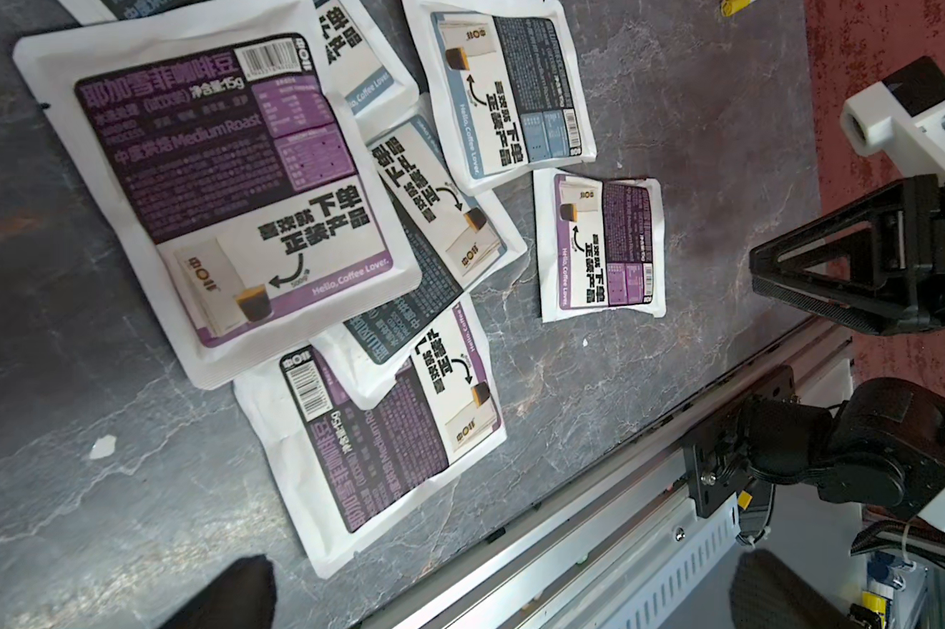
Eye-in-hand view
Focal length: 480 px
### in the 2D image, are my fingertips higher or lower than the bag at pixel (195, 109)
lower

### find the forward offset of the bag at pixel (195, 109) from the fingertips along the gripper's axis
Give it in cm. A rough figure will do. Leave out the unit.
13

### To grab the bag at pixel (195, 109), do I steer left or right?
left

